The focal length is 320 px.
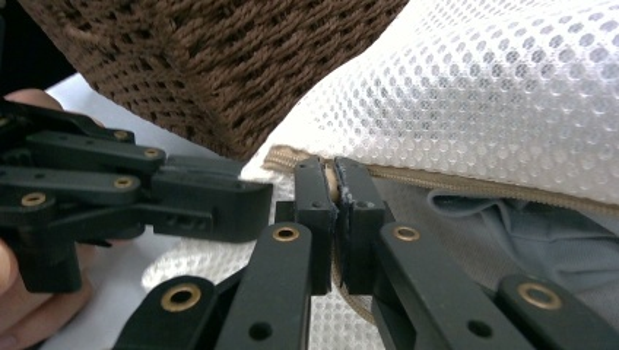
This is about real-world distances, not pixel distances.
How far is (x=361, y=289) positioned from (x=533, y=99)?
58mm

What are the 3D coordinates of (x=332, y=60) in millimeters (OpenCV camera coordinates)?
(15, -74, 207)

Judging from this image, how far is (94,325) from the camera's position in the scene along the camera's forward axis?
0.496ft

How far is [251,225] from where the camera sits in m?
0.111

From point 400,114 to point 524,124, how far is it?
0.030m

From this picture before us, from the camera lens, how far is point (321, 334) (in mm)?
94

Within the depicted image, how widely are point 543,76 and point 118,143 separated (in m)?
0.132

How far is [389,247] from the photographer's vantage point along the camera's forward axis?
0.207 feet

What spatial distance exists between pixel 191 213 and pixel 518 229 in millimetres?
107

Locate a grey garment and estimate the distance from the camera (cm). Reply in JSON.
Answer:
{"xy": [526, 226], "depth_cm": 10.1}

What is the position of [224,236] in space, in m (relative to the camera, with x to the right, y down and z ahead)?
(-0.029, 0.022, 0.110)

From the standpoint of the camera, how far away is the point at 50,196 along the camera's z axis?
0.300 ft

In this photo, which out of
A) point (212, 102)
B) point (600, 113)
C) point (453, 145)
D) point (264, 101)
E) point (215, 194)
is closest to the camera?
point (600, 113)

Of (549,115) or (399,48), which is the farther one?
(399,48)

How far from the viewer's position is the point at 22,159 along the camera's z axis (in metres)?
0.111

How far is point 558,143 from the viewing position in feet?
0.226

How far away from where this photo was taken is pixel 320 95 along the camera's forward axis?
0.341 ft

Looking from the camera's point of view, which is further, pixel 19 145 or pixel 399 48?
pixel 19 145

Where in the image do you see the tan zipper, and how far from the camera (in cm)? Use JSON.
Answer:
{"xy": [467, 191], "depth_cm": 8.5}
